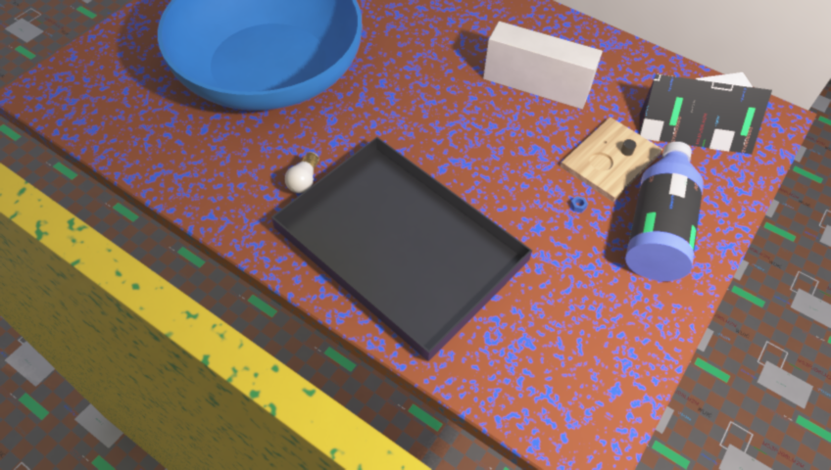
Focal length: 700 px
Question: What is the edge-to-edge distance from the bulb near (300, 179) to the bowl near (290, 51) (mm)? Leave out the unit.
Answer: 66

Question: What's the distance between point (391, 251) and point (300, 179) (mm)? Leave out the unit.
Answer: 130

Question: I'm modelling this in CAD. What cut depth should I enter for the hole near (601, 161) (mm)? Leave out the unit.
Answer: 5

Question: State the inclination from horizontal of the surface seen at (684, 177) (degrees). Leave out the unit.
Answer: 9

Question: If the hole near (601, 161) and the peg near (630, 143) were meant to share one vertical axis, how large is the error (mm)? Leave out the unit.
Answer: 37

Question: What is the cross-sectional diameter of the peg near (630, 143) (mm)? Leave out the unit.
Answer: 15

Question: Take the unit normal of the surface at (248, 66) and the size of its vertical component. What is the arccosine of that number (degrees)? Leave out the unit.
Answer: 0

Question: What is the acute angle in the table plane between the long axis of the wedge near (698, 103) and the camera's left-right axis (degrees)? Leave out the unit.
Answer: 10

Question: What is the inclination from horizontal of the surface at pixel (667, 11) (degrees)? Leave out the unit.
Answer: 90

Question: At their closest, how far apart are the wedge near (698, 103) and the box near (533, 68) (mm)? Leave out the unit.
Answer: 68

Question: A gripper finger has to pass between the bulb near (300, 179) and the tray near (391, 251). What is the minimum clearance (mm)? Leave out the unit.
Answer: 6

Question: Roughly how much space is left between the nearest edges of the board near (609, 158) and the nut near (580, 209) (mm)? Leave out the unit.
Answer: 24

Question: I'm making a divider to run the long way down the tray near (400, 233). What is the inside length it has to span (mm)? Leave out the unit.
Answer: 226

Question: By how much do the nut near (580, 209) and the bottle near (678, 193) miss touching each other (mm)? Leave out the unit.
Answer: 52

